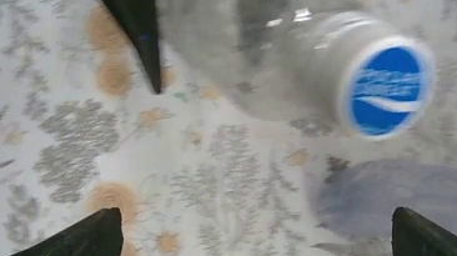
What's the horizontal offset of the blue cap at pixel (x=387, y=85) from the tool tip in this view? 3.4 cm right
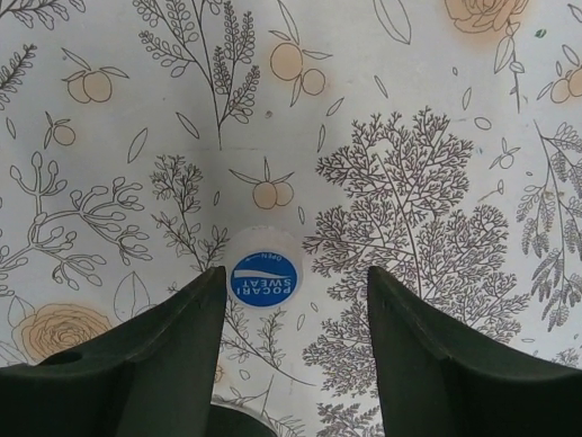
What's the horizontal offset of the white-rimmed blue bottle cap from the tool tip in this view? 1.2 cm left
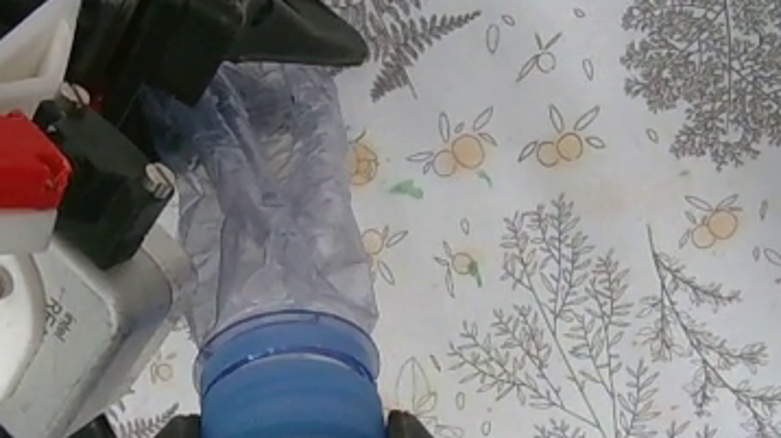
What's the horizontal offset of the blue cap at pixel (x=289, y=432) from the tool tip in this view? 0.1 cm left
